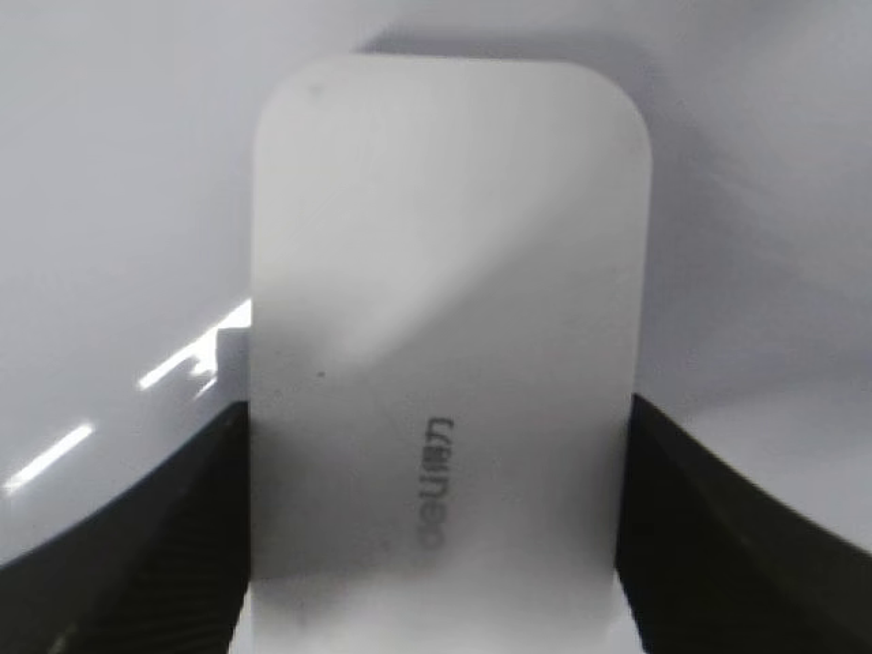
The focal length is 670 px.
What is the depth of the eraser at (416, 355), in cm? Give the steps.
Actual span: about 6.0 cm
Edge pixels: (251, 352), (634, 361)
Span in pixels = sqrt((634 - 251)^2 + (361 - 352)^2) = 383 px
Distance from the camera = focal length * actual span / span in pixels = 670 * 6.0 / 383 = 10.5 cm
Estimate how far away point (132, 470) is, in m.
0.16
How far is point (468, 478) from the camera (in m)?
0.10
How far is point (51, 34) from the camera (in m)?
0.14
